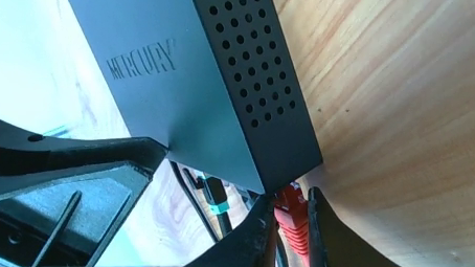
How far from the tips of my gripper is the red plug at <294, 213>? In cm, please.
Approx. 0.7 centimetres
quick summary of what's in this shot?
A black gripper is at a red ribbed part next to a grey box with a perforated side, with dark cables nearby, on a light wood-grain surface.
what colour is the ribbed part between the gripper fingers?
It's red.
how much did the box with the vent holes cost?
I can't tell the price of the box from the photo.
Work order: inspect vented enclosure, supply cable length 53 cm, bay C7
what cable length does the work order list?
53 cm
